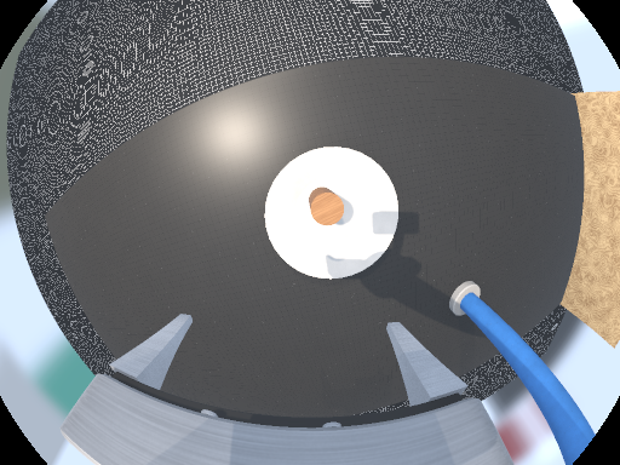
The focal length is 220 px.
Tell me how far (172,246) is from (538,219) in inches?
36.50

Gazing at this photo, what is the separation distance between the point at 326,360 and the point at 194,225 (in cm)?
41.7

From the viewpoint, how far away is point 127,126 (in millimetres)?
989

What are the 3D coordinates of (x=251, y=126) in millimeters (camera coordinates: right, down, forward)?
(-94, -169, 312)

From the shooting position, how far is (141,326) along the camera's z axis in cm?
42.7

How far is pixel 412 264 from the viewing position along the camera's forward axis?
1.289ft

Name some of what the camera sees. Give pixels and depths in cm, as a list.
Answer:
- cylinder [326, 206]: 27.1 cm
- plate [356, 225]: 36.2 cm

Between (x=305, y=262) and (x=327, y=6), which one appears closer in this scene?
(x=305, y=262)

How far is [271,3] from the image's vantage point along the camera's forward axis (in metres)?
0.806

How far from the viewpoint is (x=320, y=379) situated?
0.486 m

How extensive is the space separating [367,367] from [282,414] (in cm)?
36.2

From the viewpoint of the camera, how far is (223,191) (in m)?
0.341

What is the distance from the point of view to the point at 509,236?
0.388 metres

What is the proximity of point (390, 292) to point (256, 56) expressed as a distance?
1.332 meters

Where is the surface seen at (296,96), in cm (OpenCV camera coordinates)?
(-2.2, -21.7, 30.0)

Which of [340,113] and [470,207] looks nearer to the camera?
[340,113]

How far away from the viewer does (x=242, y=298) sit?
15.79 inches

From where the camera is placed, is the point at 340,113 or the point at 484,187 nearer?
the point at 340,113
